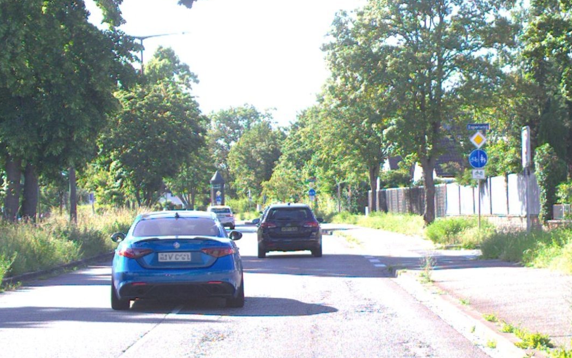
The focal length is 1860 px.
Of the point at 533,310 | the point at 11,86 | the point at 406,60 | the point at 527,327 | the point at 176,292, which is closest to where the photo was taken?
the point at 527,327

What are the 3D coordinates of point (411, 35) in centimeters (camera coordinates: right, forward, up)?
(475, 7023, 536)

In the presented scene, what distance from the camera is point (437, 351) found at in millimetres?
19148

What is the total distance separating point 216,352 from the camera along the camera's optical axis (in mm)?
18755

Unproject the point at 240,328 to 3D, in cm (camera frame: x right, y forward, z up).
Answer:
(-55, 2225, -178)

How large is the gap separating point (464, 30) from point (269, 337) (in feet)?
160

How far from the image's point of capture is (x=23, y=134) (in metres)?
48.4

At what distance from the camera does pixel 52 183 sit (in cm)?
5617

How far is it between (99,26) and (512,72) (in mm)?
23053

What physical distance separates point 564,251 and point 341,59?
1452 inches

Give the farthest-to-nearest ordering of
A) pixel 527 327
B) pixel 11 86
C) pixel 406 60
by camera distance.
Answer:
pixel 406 60
pixel 11 86
pixel 527 327

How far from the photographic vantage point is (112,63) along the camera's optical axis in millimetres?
49924

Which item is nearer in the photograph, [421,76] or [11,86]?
[11,86]

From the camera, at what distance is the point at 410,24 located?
7056 cm

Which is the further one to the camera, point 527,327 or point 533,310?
point 533,310

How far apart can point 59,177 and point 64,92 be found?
262 cm

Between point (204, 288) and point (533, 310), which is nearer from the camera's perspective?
point (533, 310)

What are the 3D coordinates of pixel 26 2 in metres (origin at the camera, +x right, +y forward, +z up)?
(-6.71, 48.43, 4.54)

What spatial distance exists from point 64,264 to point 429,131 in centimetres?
2945

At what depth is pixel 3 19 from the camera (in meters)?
47.8

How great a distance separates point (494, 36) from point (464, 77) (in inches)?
256

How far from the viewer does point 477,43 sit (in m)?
67.6

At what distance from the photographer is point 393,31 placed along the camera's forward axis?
2859 inches
